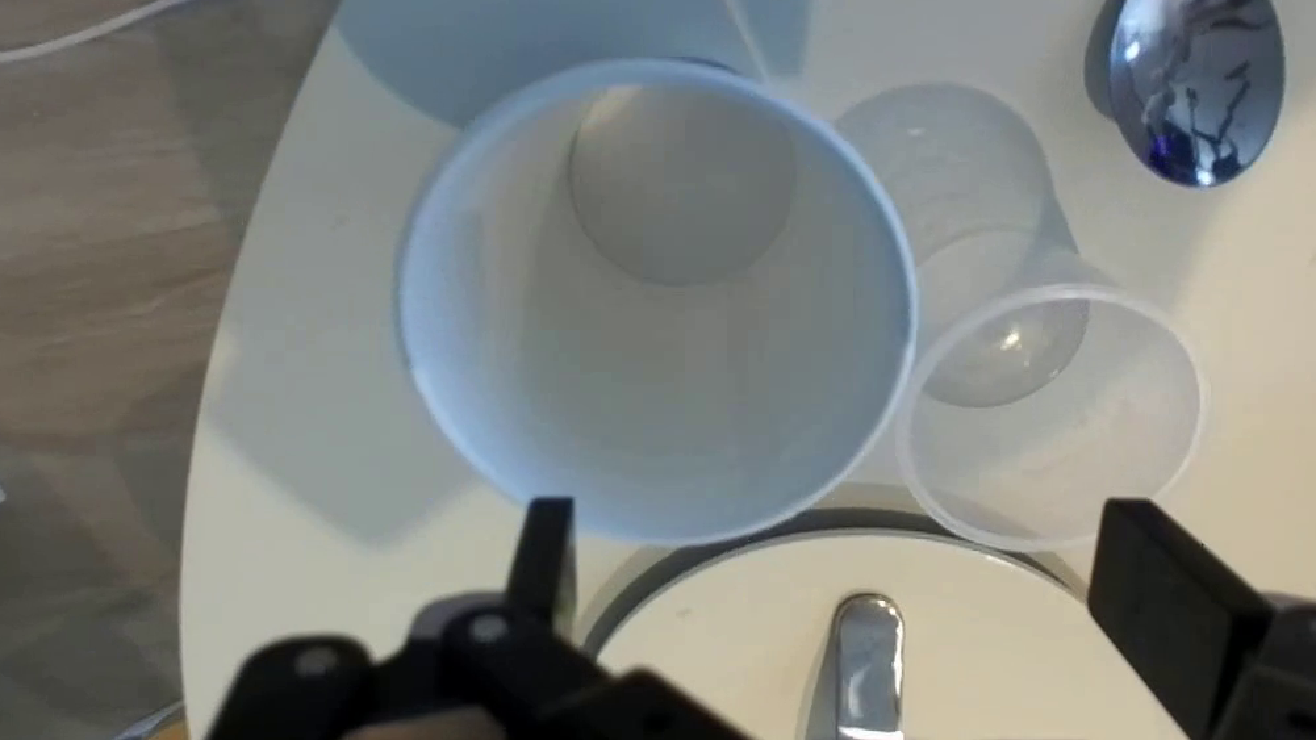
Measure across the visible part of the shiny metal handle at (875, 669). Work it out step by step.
True size ≈ 2.1 cm
Endpoints: (836, 669), (902, 669)
Apparent size = 902 − 836 = 66 px
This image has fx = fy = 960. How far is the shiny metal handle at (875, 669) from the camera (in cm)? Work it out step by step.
Distance = focal length × true size / apparent size = 960 × 2.1 / 66 = 30.5 cm
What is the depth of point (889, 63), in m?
0.25
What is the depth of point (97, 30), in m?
1.05
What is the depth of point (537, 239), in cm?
24.1
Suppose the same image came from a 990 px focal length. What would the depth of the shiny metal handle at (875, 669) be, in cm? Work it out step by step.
Distance = focal length × true size / apparent size = 990 × 2.1 / 66 = 31.5 cm
